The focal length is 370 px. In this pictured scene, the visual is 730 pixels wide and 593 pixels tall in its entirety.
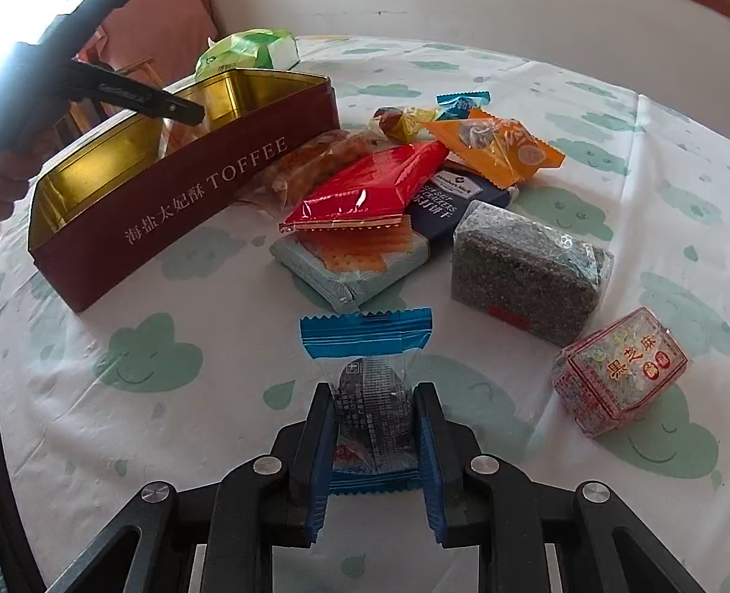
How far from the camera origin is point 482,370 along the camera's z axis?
136 mm

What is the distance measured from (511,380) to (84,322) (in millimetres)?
229

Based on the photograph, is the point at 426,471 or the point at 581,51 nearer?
the point at 426,471

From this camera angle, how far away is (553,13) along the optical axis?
0.761 m

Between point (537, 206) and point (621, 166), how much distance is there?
0.110 meters

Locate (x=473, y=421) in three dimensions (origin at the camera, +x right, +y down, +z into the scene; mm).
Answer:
(38, 44, 123)

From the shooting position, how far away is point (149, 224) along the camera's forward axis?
0.193 m

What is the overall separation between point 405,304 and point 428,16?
1.353 metres

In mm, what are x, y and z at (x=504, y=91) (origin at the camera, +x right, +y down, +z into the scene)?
(144, -214, 327)

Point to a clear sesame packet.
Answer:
(620, 366)

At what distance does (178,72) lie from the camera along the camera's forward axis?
1.758m

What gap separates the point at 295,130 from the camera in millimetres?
234

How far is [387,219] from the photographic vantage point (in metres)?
0.144

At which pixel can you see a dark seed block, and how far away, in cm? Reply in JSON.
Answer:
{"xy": [523, 276], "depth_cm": 12.6}

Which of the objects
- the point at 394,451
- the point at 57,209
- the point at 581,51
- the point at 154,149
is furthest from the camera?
the point at 581,51

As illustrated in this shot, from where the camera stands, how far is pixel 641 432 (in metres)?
0.107

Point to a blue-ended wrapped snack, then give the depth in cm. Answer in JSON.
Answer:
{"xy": [369, 373], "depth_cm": 11.1}

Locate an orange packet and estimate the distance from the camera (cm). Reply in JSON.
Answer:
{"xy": [493, 143], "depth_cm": 19.1}

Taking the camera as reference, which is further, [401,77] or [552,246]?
[401,77]

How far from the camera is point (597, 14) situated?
26.49 inches

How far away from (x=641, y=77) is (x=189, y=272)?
119.3 centimetres
